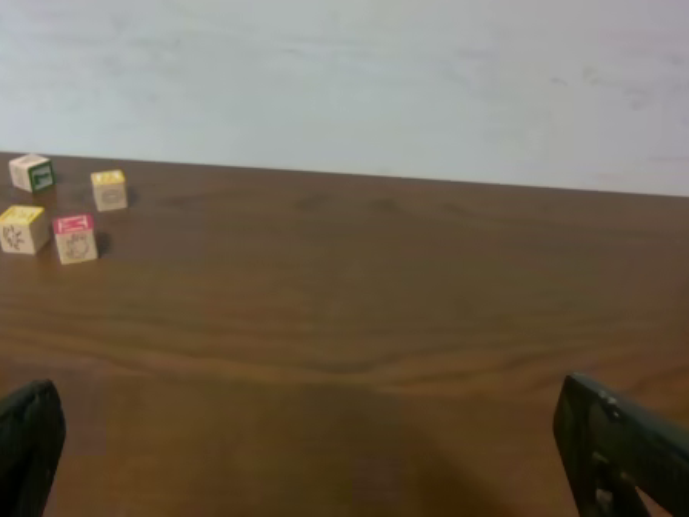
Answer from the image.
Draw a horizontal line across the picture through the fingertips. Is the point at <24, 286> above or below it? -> above
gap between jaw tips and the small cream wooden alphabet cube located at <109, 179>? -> about 445 millimeters
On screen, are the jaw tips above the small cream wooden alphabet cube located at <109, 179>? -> no
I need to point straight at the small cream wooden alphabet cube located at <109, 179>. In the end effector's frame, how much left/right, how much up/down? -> left 188 millimeters, down 79 millimeters
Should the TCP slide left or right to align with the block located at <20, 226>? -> left
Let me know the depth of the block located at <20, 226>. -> about 416 millimeters
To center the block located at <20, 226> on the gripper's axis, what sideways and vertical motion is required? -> left 235 millimeters, down 93 millimeters
